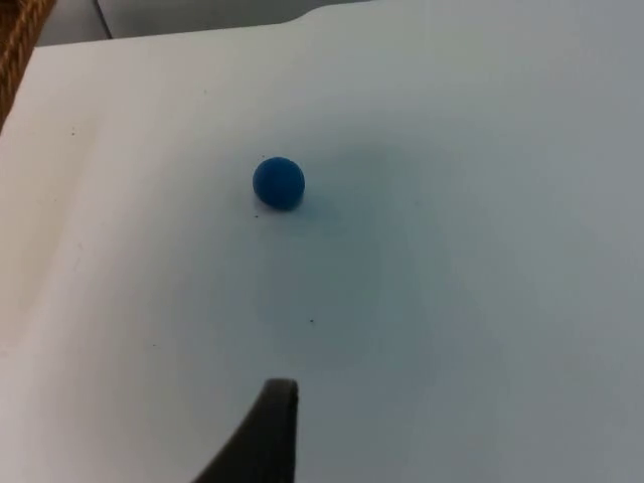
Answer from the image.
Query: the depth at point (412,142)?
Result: About 56.6 centimeters.
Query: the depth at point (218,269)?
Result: About 49.1 centimeters.
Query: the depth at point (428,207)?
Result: About 51.0 centimeters.
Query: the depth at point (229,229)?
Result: About 51.7 centimeters.
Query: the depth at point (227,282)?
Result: About 48.1 centimeters.
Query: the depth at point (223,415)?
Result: About 40.9 centimeters.
